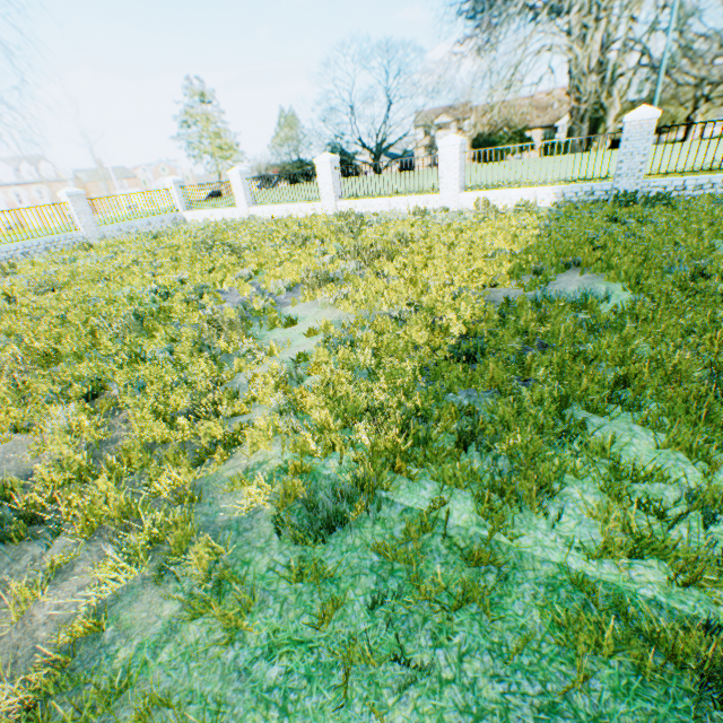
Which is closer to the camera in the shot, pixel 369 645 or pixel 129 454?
pixel 369 645

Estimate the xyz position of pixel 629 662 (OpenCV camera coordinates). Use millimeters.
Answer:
(1196, 1342, 1611)

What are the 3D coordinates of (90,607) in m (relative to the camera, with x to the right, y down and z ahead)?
(-1.57, 1.43, 2.10)

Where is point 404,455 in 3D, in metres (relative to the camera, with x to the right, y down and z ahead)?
(0.34, 0.74, 2.85)

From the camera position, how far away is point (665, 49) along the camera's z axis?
4494 centimetres

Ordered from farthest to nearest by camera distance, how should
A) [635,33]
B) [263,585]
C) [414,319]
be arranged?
1. [635,33]
2. [414,319]
3. [263,585]

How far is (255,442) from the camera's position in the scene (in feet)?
10.2

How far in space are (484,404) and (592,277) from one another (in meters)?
4.11

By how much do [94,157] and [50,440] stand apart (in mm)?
61072

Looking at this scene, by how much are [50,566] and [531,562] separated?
297cm

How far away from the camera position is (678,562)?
1.89m

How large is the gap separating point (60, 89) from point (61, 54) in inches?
140

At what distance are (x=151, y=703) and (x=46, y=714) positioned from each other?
48 cm

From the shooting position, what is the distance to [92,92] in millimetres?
44688

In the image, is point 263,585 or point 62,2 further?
point 62,2

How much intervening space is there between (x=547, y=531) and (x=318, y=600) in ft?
4.62

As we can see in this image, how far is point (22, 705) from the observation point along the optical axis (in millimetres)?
1681

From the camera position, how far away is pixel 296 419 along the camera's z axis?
10.5ft

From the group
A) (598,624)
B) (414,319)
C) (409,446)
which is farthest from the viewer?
(414,319)

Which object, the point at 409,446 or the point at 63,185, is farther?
the point at 63,185

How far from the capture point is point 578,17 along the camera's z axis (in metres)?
46.1

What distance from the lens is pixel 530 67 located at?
49.7m

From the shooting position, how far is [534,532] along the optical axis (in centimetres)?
219
